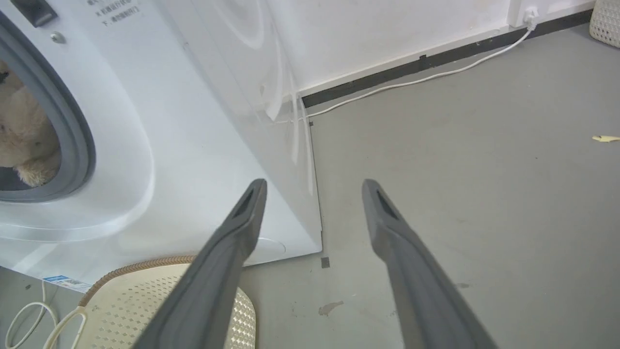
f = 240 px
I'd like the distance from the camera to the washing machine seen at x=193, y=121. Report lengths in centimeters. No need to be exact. 22 cm
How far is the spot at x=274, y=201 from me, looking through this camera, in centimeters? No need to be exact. 32 cm
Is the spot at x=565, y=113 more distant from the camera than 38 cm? yes
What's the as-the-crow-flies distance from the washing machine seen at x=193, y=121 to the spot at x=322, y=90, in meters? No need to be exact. 0.63 m
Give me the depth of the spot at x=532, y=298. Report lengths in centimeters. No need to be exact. 33 cm
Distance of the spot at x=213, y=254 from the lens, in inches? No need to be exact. 3 in
